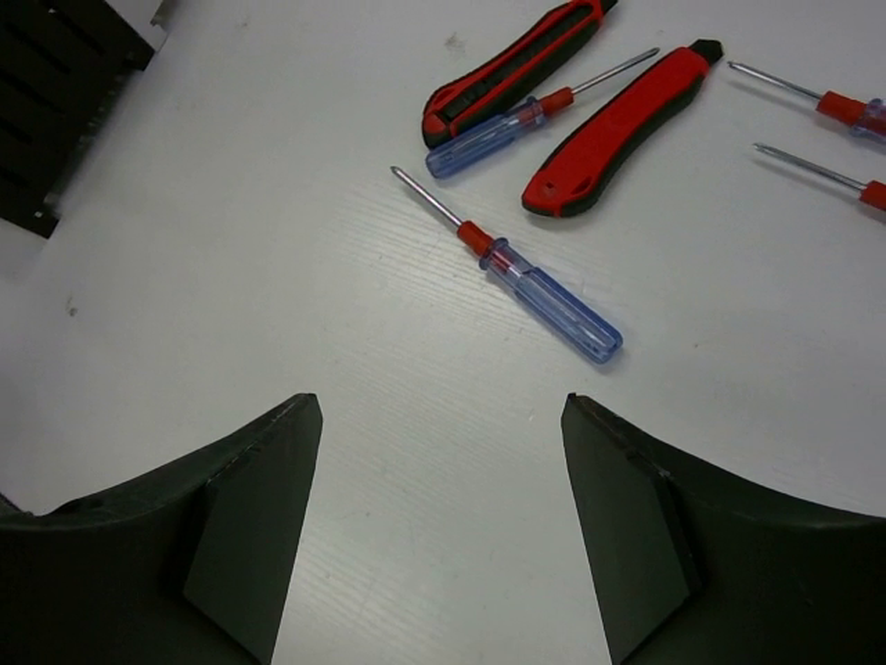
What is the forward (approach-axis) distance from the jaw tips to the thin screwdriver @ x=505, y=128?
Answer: Estimated 0.243m.
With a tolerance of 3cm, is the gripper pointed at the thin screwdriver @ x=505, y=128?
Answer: no
